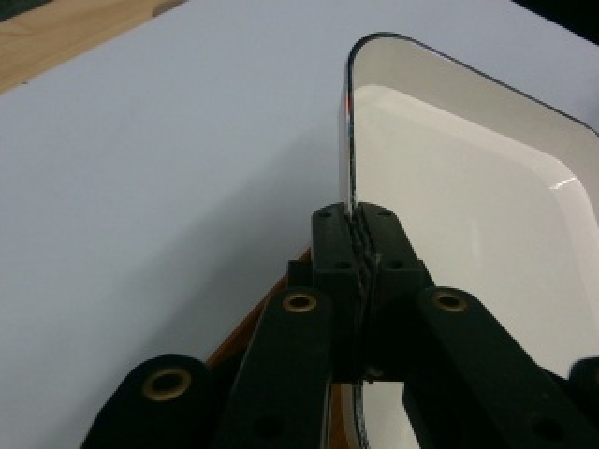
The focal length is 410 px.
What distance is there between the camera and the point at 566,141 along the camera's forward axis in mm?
186

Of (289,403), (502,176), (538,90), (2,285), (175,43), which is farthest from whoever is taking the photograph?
(538,90)

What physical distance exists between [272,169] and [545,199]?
0.160 m

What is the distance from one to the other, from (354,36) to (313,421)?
364 mm

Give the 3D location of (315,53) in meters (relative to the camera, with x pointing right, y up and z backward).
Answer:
(0.013, 0.142, -0.336)

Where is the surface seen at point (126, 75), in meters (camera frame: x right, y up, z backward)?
(-0.126, 0.108, -0.298)

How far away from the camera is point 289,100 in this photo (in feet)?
1.001

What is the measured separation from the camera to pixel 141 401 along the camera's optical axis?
55 mm

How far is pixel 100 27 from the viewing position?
0.338 meters

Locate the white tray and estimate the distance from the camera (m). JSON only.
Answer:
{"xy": [495, 204], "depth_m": 0.170}

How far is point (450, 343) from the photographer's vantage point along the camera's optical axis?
5.9 cm

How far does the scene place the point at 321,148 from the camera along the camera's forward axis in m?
0.285

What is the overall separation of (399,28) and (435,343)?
1.227 ft

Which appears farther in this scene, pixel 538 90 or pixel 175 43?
pixel 538 90

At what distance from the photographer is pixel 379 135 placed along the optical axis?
0.542 feet

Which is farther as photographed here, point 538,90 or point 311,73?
point 538,90

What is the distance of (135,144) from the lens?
0.268m

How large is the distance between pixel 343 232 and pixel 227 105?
22.8 centimetres
